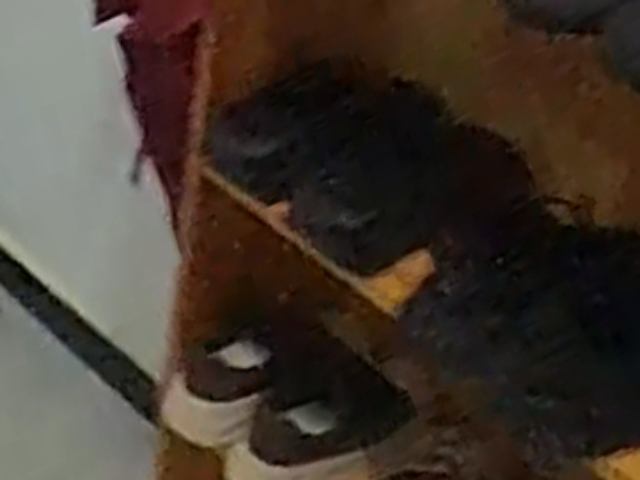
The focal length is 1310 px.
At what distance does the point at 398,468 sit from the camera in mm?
1345

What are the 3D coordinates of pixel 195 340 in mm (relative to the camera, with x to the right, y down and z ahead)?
(-138, 112, 1447)

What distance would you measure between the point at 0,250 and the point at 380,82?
1378mm

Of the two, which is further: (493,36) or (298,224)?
(298,224)

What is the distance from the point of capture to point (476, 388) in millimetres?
1253

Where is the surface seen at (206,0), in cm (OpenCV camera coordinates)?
(-11.1, -23.4, 127.0)

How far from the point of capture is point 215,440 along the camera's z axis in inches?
57.14

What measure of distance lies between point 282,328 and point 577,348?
354 mm

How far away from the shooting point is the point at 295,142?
1.245 metres

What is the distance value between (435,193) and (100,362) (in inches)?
47.72

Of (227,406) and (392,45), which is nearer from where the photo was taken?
(392,45)

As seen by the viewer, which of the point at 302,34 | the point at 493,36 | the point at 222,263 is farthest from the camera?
the point at 222,263

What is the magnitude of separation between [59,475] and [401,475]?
1.242 m

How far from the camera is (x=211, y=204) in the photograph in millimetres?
1353

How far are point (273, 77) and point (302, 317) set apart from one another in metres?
0.271

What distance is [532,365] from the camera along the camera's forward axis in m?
1.189

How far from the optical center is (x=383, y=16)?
111.6 centimetres

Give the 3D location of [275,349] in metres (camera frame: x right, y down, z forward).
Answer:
(-0.048, 0.116, 1.398)

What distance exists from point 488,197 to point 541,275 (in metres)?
0.080

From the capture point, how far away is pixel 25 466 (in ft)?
7.978

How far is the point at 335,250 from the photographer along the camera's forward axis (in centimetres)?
125.2

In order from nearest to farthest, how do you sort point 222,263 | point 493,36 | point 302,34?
1. point 493,36
2. point 302,34
3. point 222,263
